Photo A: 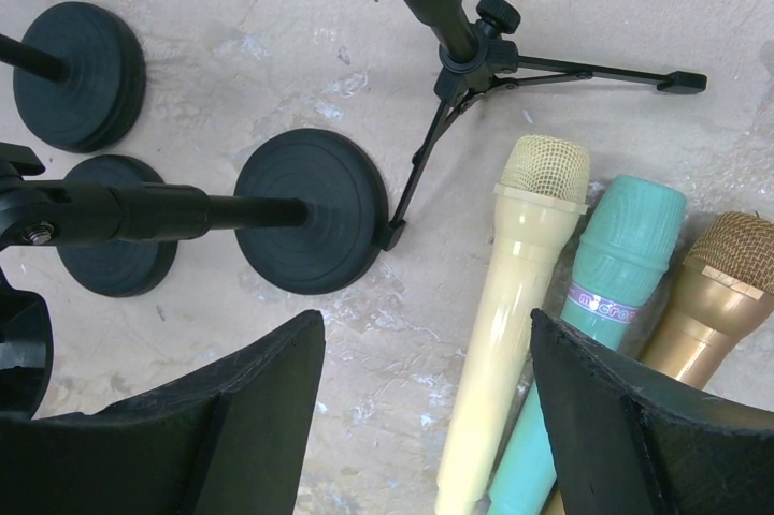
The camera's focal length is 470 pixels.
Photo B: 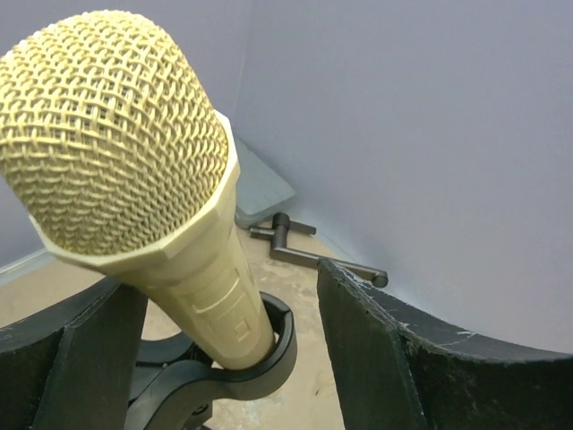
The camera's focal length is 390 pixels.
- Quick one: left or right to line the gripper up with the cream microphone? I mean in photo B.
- Left.
